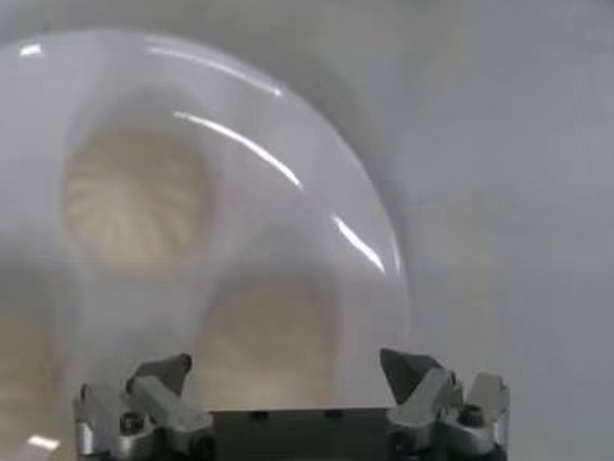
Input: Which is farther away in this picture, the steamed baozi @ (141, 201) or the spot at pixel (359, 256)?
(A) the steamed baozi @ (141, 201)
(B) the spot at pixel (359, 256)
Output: B
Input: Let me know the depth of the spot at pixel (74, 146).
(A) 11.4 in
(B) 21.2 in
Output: A
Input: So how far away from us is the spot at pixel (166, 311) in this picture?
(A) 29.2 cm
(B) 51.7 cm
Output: A
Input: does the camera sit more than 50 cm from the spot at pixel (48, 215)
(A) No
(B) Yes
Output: A
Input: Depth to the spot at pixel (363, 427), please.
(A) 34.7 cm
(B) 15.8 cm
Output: B
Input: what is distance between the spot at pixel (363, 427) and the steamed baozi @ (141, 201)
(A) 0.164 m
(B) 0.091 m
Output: A
